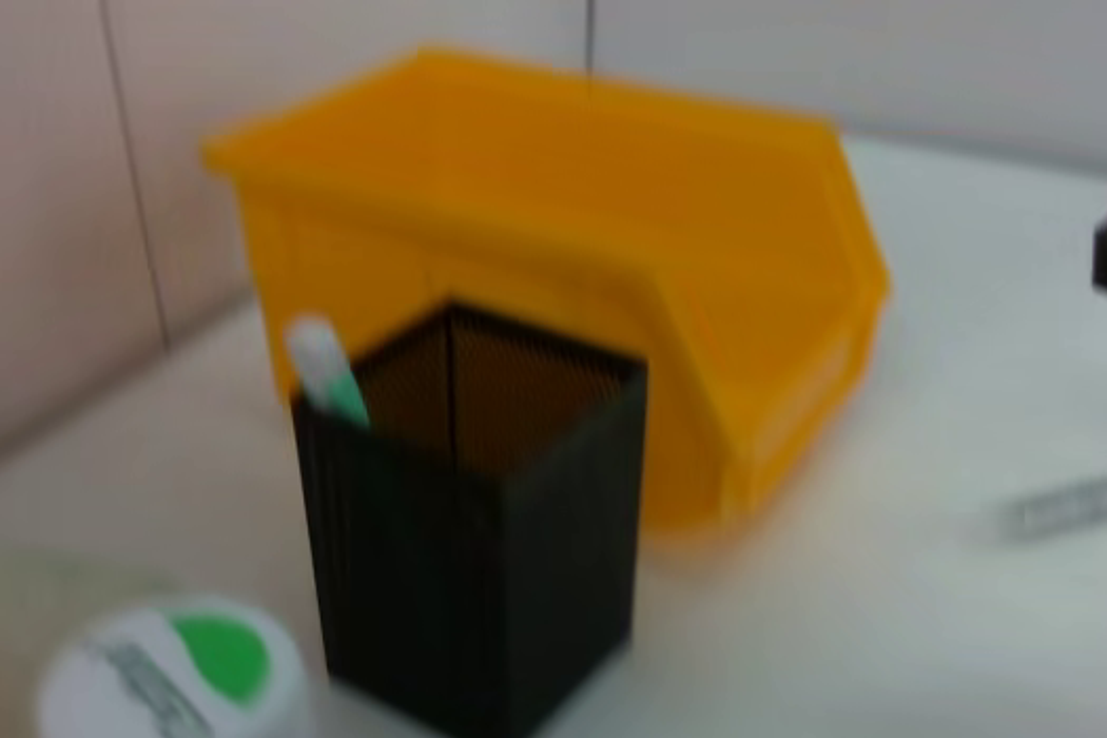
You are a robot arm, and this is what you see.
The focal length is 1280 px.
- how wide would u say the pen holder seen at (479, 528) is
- 9.7 centimetres
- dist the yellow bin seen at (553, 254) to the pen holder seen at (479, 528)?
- 11.5 centimetres
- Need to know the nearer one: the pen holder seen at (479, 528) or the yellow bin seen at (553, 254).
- The pen holder
